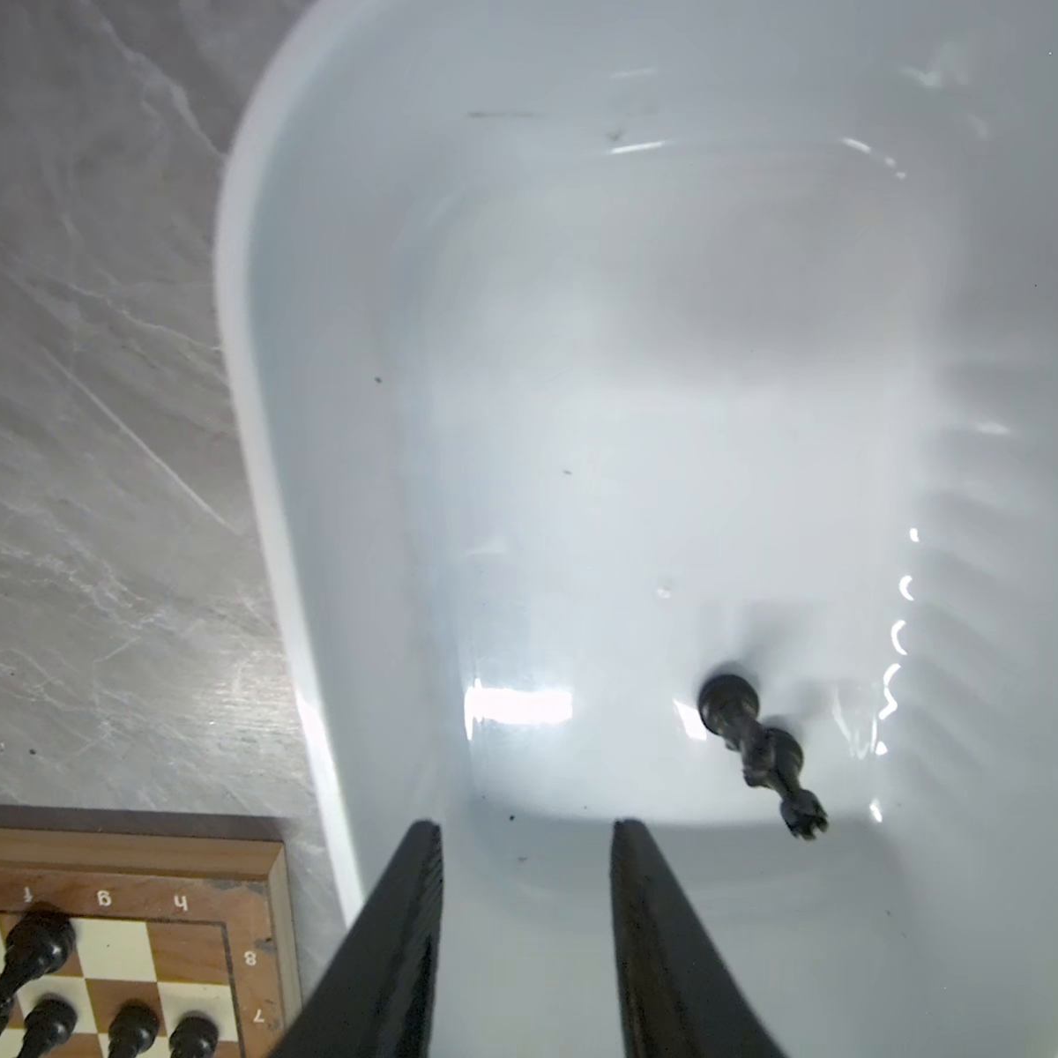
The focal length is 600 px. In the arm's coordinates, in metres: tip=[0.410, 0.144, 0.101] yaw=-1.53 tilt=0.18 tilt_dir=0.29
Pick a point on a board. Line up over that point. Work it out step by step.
Board: at (177, 909)
Spot straight below the gripper: (532, 609)
Error right in the picture ≈ -0.116 m
Error up in the picture ≈ -0.097 m
Picture right, in the arm's axes = (cos(yaw), sin(yaw)) = (cos(-1.53), sin(-1.53)) = (0.041, -0.999)
Picture up, in the arm's axes = (-sin(yaw), cos(yaw)) = (0.999, 0.041)
Move = error right · picture right + error up · picture up = -0.116 · (0.041, -0.999) + (-0.097) · (0.999, 0.041) = (-0.102, 0.112) m
Goal = tip + move = (0.410, 0.144) + (-0.102, 0.112) = (0.308, 0.256) m
Distance to move = √((-0.102)² + 0.112²) = 0.151 m
Lined up before moving (within 0.02 m)? 0.151 ≥ 0.02, so no
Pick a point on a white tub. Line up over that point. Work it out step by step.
White tub: at (753, 332)
Spot straight below the gripper: (532, 609)
Error right in the picture ≈ 0.056 m
Error up in the picture ≈ 0.074 m
Picture right, in the arm's axes = (cos(yaw), sin(yaw)) = (cos(-1.53), sin(-1.53)) = (0.041, -0.999)
Picture up, in the arm's axes = (-sin(yaw), cos(yaw)) = (0.999, 0.041)
Move = error right · picture right + error up · picture up = 0.056 · (0.041, -0.999) + 0.074 · (0.999, 0.041) = (0.076, -0.053) m
Goal = tip + move = (0.410, 0.144) + (0.076, -0.053) = (0.486, 0.091) m
Distance to move = √(0.076² + (-0.053)²) = 0.093 m
Lined up before moving (within 0.02 m)? 0.093 ≥ 0.02, so no
